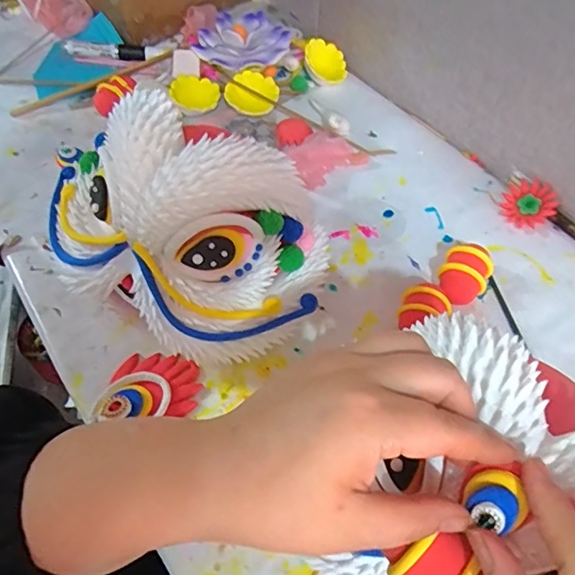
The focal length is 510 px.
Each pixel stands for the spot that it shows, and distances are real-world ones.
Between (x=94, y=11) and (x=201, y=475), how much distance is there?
64.7 cm

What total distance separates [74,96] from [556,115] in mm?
490

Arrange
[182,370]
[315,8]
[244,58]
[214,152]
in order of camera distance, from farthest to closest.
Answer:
[315,8] → [244,58] → [182,370] → [214,152]

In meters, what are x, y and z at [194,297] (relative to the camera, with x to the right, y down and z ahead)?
(-0.065, 0.007, 0.354)

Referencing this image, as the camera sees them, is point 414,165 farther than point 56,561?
Yes

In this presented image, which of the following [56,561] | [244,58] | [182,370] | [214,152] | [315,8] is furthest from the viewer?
[315,8]

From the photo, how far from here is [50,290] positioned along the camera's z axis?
422mm

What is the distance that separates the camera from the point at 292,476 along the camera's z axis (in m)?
0.185

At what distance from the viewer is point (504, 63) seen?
1.479 feet

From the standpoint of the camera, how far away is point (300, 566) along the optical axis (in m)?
0.317

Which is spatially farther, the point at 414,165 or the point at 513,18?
the point at 414,165

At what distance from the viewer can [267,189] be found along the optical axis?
1.132 ft

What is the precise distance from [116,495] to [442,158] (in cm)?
45.9

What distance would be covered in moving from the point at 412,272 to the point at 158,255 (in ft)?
0.748

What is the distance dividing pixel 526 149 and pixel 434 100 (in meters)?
0.112

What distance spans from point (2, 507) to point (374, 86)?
0.559m

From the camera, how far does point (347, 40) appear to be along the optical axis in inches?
23.59

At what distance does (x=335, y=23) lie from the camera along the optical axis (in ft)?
1.983

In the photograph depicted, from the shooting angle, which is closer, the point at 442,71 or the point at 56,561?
the point at 56,561

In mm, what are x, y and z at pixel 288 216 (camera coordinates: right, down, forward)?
(1, -52, 371)

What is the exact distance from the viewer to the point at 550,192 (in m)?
0.470

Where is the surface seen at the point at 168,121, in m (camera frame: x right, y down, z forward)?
(-0.080, -0.112, 0.340)

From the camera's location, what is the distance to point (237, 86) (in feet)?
1.812
